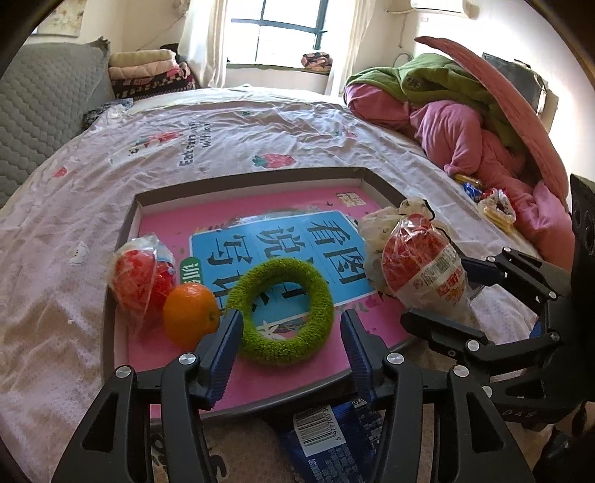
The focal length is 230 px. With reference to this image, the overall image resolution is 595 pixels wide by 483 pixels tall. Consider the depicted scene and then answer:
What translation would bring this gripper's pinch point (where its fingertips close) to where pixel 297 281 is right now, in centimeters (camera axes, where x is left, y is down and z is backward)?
(-0.3, -1.5, -3.6)

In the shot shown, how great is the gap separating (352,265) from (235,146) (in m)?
0.32

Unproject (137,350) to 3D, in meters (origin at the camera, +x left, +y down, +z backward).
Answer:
(0.109, 0.066, -0.122)

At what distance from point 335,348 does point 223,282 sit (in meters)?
0.10

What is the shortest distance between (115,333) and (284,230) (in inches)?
7.00

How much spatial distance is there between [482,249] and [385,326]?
243 mm

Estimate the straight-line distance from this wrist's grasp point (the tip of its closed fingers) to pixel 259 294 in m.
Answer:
0.05

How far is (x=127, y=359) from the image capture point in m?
0.11

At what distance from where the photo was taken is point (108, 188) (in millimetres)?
246

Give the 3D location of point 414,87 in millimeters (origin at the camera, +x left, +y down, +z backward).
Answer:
(-447, -621, -596)

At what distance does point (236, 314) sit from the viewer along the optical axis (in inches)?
4.39

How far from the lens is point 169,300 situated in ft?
0.39

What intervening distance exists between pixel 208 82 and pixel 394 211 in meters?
2.50

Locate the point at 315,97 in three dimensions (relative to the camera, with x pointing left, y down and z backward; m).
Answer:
(-0.119, -0.867, -1.050)

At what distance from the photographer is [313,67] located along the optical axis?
212.8 centimetres

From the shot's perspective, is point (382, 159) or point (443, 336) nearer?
point (443, 336)

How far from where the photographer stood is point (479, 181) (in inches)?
17.06

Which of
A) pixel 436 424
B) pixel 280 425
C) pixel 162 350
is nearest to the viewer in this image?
pixel 436 424

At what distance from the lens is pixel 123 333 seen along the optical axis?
122 mm

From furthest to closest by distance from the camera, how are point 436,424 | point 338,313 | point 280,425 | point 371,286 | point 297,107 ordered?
point 297,107 → point 371,286 → point 338,313 → point 280,425 → point 436,424

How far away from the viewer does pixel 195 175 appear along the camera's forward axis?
29.9cm

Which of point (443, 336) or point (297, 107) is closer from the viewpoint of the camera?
point (443, 336)

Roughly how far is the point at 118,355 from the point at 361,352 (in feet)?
0.47

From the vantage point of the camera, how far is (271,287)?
176 mm

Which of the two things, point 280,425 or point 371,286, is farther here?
point 371,286

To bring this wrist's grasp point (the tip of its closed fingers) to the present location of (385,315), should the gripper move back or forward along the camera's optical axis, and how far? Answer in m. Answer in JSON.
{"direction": "forward", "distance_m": 0.036}

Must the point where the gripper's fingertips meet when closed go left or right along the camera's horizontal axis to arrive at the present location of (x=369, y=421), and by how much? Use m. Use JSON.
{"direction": "right", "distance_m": 0.040}
